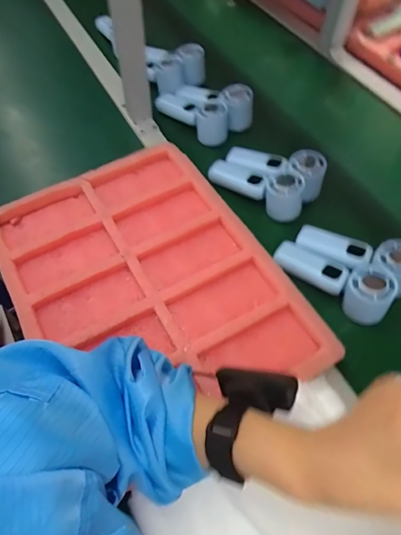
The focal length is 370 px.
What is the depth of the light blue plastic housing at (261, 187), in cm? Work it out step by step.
Edges: (208, 179), (300, 197)
True span: about 14.7 cm
Span in pixels = sqrt((300 - 208)^2 + (197 - 179)^2) = 94 px
Distance from the camera = focal length * true span / span in pixels = 370 * 14.7 / 94 = 57.9 cm
